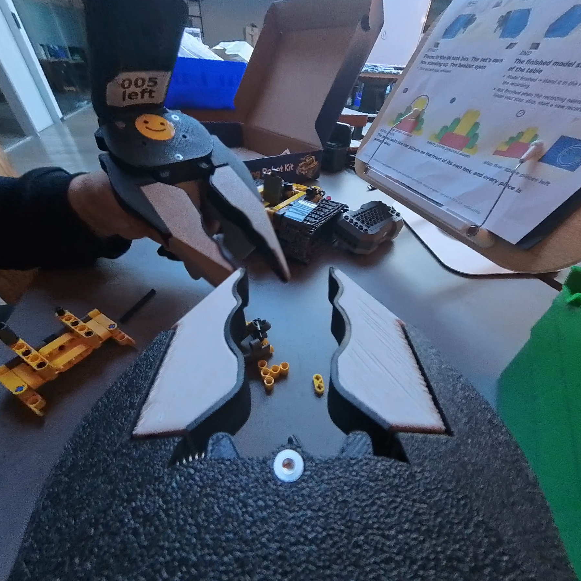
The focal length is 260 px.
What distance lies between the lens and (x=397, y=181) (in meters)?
0.361

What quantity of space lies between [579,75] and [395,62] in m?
3.251

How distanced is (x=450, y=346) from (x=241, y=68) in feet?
2.711

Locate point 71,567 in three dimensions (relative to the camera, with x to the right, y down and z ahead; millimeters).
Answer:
(-33, 42, 38)

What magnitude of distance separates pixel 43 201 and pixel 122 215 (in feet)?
0.283

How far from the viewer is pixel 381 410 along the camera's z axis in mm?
65

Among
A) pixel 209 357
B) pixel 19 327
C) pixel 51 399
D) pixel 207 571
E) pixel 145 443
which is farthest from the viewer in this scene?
pixel 19 327

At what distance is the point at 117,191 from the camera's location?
16.7 cm

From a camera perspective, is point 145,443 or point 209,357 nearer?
point 145,443

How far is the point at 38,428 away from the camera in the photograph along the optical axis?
0.563 feet

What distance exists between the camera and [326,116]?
50.6cm

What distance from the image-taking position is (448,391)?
0.070 m

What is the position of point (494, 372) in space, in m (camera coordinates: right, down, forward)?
(0.176, 0.071, 0.224)

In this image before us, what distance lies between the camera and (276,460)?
0.053 m

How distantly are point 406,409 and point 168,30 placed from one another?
21.7 cm

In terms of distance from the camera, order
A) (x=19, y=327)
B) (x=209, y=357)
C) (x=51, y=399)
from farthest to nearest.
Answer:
(x=19, y=327), (x=51, y=399), (x=209, y=357)

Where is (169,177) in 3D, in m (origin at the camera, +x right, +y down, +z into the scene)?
(-0.085, -0.079, 0.187)

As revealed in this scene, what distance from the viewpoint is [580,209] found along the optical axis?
0.219 meters

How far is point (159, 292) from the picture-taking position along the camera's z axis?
0.279 m

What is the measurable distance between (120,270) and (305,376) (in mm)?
247

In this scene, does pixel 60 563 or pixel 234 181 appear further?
pixel 234 181

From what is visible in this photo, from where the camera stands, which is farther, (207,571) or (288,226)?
(288,226)

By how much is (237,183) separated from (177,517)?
202 mm
